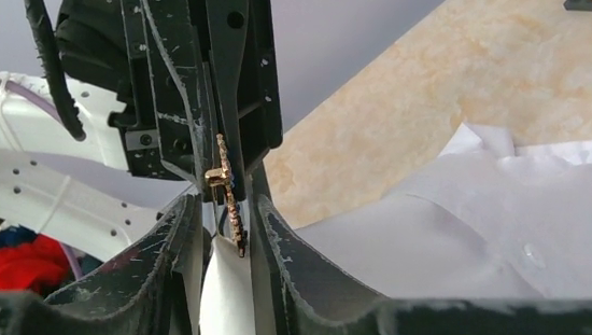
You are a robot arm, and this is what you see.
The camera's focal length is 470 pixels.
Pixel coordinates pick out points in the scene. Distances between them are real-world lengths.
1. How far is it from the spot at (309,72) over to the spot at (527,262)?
about 48.0 centimetres
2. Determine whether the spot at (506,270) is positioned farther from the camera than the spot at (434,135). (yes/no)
no
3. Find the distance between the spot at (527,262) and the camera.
about 36.1 centimetres
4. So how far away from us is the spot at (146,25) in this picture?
about 20.4 centimetres
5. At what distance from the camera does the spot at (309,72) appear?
about 76.2 centimetres
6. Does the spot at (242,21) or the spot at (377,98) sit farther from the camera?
the spot at (377,98)
